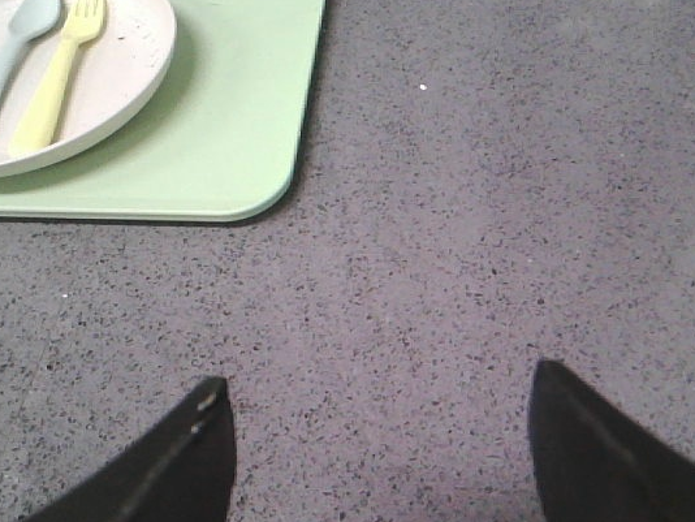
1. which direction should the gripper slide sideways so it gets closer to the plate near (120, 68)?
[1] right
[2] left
[2]
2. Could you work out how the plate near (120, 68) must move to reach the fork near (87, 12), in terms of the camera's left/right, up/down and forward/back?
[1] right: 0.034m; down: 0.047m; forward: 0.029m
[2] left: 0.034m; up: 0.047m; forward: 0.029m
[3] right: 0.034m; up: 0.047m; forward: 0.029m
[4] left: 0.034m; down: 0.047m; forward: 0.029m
[2]
